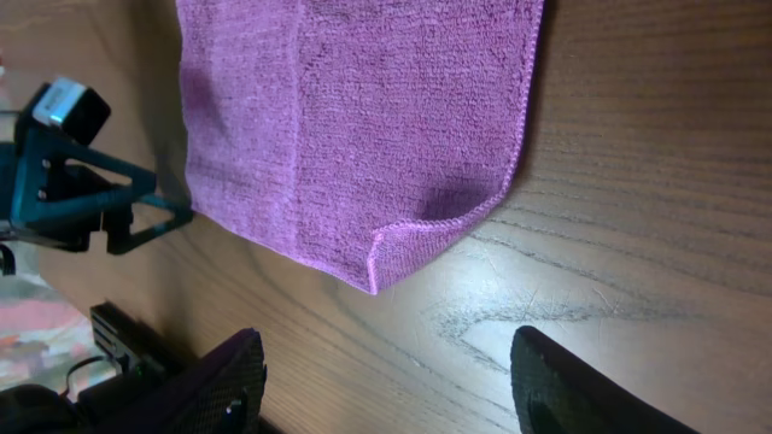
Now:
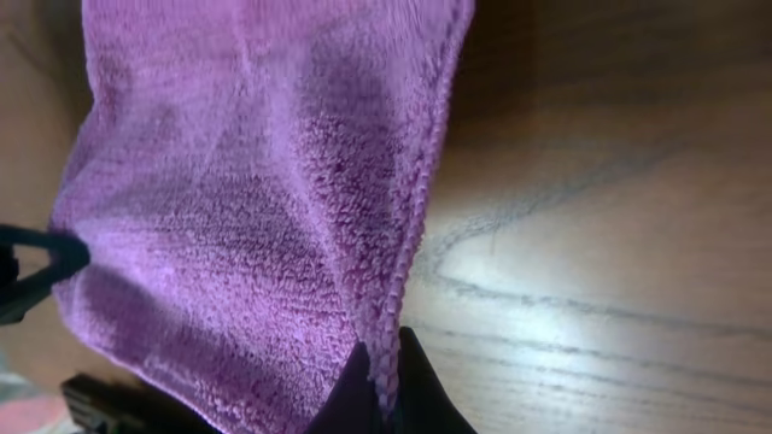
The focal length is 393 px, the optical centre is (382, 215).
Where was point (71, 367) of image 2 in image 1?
[102, 295]
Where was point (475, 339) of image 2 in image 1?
[480, 399]
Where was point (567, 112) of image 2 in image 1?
[608, 256]
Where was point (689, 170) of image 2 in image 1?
[695, 336]
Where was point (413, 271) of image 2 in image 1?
[441, 329]
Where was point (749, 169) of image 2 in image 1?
[744, 353]
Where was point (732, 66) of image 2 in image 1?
[753, 272]
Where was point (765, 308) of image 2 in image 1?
out of view
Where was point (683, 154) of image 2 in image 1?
[693, 323]
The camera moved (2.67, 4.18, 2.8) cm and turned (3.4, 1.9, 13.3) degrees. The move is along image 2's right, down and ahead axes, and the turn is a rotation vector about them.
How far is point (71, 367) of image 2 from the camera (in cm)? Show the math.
In image 1: (102, 295)
Lens distortion: small
Corrected for the turn = (102, 295) rotated by (-3.4, -1.9, -13.3) degrees = (106, 389)
Parallax in x = 106 - 71 = 35 px
Pixels from centre = 106 - 382 = -276 px
Depth = (focal length * move right - pixels from centre * move ahead) / parallax = (393 * 2.67 - (-276) * 2.8) / 35 = (1049.31 - (-772.8)) / 35 = 1822.11 / 35 = 52.1 cm
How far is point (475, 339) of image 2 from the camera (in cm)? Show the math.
In image 1: (480, 399)
Lens distortion: small
Corrected for the turn = (480, 399) rotated by (-3.4, -1.9, -13.3) degrees = (512, 399)
Parallax in y = 399 - 339 = 60 px
Pixels from centre = 399 - 215 = 184 px
Depth = (focal length * move down - pixels from centre * move ahead) / parallax = (393 * 4.18 - 184 * 2.8) / 60 = (1642.74 - 515.2) / 60 = 1127.54 / 60 = 18.8 cm
